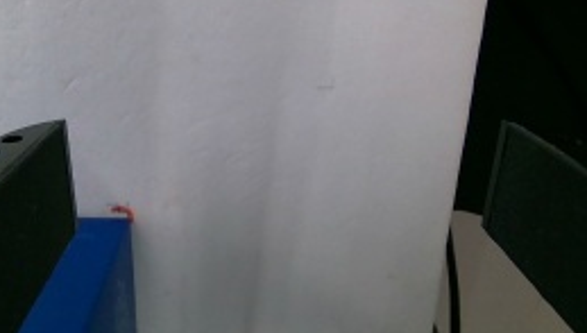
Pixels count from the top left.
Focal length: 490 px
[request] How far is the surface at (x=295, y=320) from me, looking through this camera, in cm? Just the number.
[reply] 24.1
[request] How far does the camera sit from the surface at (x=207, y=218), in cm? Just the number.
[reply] 21.6
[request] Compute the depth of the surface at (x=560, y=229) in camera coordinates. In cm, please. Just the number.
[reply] 8.9
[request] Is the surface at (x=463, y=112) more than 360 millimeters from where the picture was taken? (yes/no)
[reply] No.
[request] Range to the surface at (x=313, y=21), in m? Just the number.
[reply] 0.192
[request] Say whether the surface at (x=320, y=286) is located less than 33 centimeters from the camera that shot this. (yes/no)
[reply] Yes.
